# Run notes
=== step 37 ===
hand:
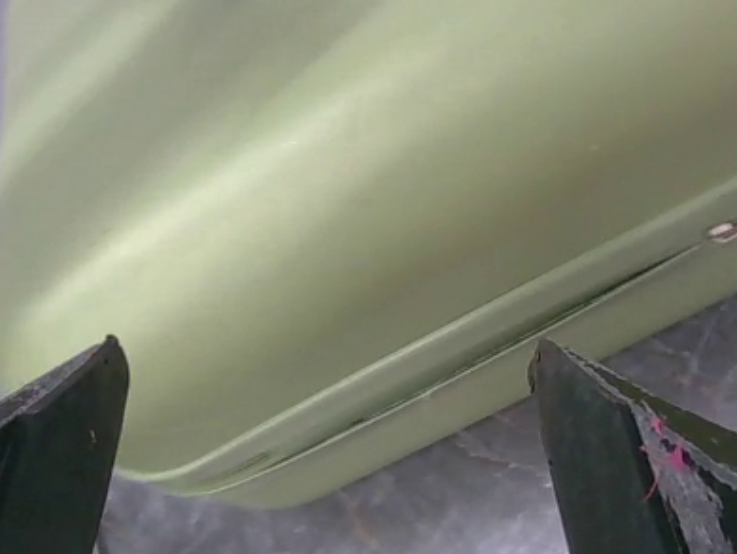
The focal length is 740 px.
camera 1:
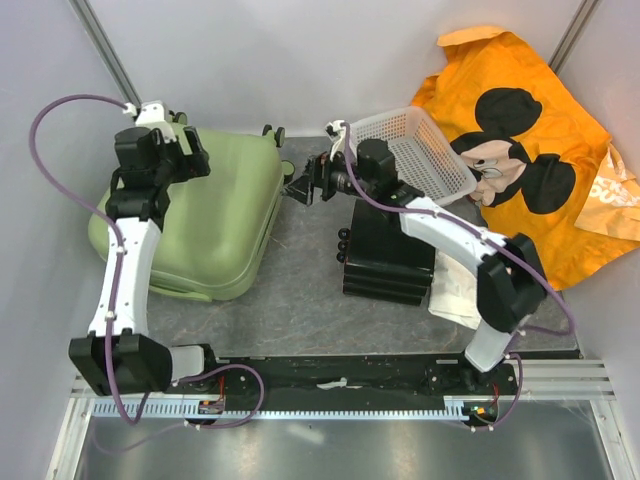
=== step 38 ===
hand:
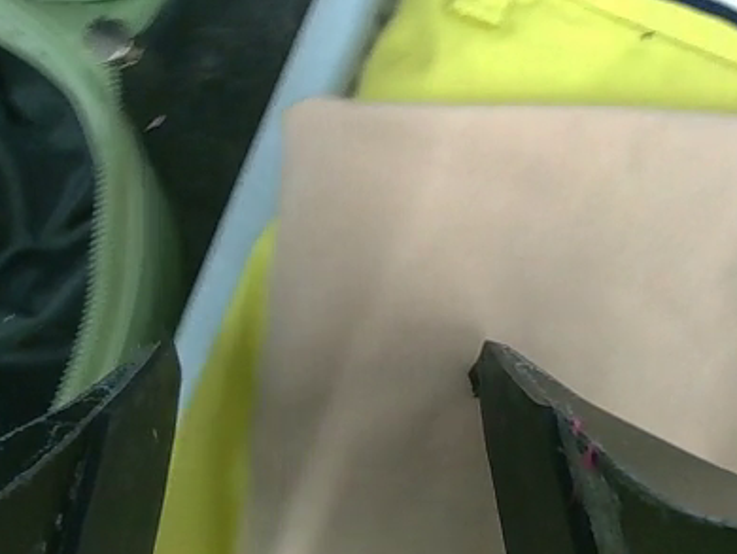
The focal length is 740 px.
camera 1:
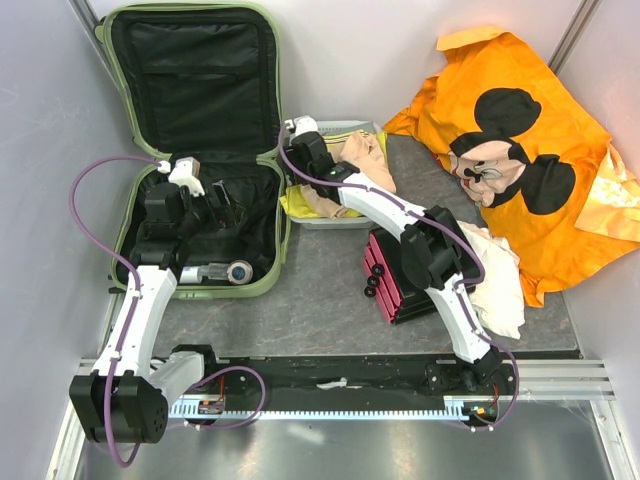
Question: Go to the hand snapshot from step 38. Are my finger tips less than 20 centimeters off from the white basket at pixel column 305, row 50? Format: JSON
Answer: {"answer": true}

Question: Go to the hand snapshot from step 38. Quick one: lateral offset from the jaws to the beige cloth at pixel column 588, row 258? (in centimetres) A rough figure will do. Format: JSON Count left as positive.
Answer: {"left_cm": -5}

